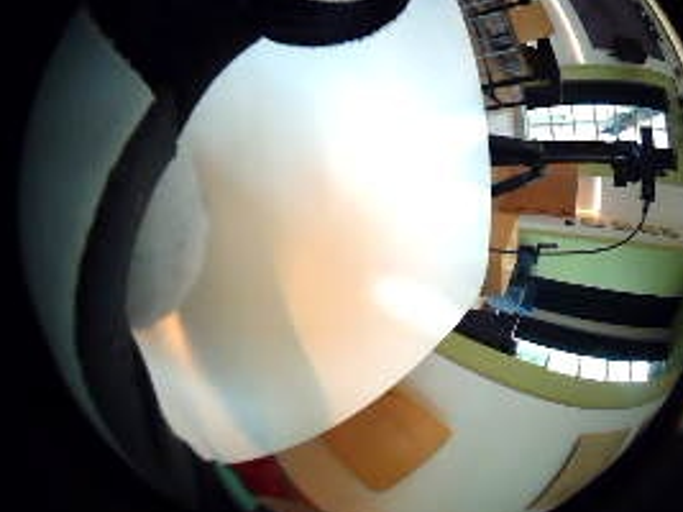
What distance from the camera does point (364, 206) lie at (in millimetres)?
152

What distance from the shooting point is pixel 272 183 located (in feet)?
0.376

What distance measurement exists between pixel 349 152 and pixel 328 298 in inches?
4.62

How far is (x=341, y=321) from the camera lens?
0.174 meters

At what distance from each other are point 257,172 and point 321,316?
0.392 ft

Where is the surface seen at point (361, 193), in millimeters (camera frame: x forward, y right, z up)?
(148, 16, 50)

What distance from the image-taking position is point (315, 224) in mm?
137

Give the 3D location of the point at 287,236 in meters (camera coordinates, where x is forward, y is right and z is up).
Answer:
(0.130, -0.037, 0.013)

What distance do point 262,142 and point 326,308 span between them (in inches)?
5.23

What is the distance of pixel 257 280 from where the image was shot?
5.05 inches

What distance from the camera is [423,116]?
0.511 feet

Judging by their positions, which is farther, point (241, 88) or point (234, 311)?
point (234, 311)

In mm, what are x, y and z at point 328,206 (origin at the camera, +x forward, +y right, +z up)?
(138, -10, 36)

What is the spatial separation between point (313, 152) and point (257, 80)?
6.4 cm

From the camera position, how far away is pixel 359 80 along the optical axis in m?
0.116

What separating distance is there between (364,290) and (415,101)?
0.195m

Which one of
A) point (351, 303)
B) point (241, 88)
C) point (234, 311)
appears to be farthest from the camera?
point (351, 303)

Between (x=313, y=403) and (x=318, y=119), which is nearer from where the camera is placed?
(x=318, y=119)

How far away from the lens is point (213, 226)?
4.20 inches

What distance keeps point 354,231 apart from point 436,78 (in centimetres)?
21.0

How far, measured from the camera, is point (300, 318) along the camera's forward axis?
153 mm

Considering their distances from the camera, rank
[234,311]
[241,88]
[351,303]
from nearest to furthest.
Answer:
[241,88] < [234,311] < [351,303]

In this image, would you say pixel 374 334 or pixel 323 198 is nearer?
pixel 323 198
